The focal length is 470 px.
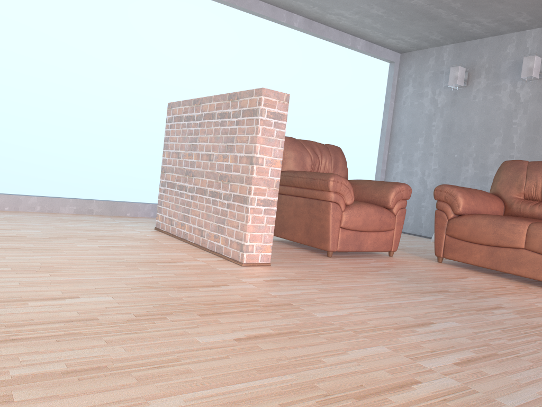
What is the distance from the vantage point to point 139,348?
4.54ft

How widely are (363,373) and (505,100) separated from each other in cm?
488

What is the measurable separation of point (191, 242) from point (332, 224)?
1036 millimetres

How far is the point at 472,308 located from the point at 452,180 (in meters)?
3.69

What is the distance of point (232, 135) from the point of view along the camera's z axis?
2988mm

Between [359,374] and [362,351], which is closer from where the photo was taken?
[359,374]

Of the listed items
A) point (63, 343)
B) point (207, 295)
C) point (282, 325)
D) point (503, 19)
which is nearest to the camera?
point (63, 343)

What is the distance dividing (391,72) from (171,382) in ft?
20.2

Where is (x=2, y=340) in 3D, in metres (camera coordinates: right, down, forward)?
(-0.76, 0.39, 1.33)

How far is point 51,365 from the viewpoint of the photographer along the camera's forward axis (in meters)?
1.20

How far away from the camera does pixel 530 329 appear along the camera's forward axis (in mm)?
2106

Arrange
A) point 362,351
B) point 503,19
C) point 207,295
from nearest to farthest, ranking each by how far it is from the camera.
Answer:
point 362,351
point 207,295
point 503,19

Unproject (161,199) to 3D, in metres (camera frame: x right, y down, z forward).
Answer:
(-0.90, -0.03, 3.86)

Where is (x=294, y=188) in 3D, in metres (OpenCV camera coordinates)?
(0.19, -0.12, 3.74)

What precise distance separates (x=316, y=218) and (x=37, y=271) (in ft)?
6.60

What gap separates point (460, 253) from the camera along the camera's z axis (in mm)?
3731

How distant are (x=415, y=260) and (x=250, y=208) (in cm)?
179

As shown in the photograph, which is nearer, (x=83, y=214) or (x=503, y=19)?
(x=83, y=214)

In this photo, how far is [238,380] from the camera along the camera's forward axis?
125cm

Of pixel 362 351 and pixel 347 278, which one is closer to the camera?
pixel 362 351

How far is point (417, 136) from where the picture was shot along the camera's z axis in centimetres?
625

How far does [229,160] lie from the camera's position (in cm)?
300

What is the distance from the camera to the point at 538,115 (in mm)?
5006
